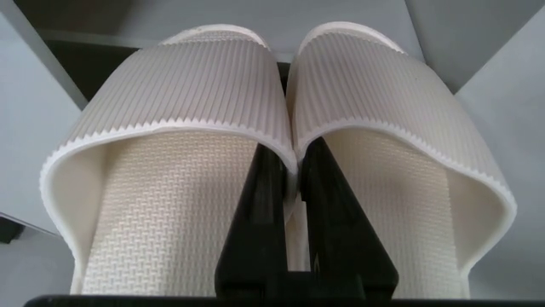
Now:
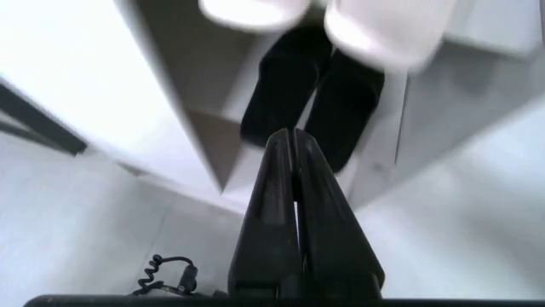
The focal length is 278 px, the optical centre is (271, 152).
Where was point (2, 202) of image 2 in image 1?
out of view
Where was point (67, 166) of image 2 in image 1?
[13, 254]
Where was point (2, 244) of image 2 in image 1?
out of view
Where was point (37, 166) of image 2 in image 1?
out of view
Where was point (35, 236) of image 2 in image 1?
out of view
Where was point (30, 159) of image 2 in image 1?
out of view
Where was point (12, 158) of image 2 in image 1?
out of view
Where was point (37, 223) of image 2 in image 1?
out of view
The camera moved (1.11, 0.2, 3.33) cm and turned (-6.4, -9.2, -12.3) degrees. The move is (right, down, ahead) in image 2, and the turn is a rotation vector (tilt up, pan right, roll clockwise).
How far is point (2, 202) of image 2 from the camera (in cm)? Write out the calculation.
In image 1: out of view, so can't triangulate
Estimated depth ≈ 73.7 cm
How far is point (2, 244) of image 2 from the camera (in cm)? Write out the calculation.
In image 1: out of view, so can't triangulate
Estimated depth ≈ 69.2 cm
